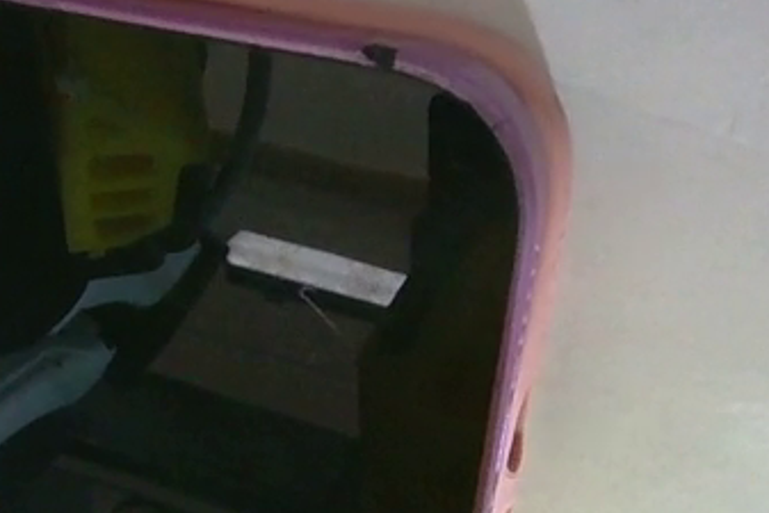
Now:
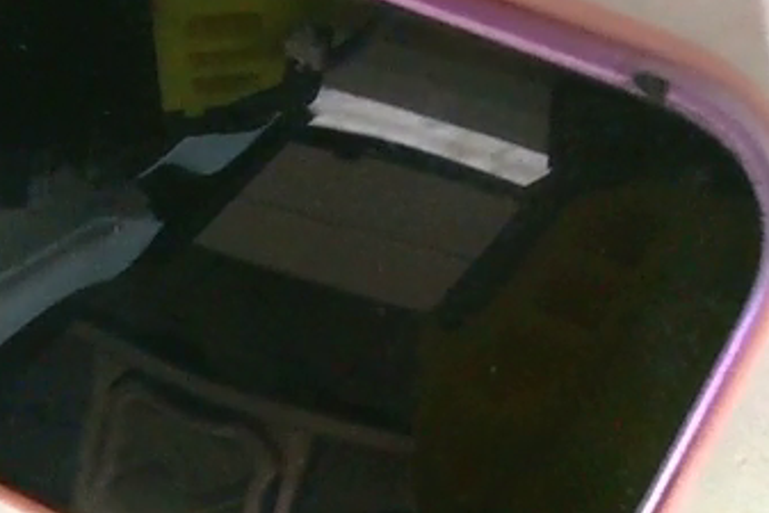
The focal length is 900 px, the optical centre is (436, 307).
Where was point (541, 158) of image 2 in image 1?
moved
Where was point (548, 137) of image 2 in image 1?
moved
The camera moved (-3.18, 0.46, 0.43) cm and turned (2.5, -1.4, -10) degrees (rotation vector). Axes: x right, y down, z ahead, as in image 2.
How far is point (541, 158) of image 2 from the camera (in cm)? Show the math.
Same point in image 1: it moved, so can't triangulate
Depth by eye ≈ 8.0 cm
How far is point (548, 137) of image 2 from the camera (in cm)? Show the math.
Same point in image 1: it moved, so can't triangulate
Depth by eye ≈ 7.9 cm
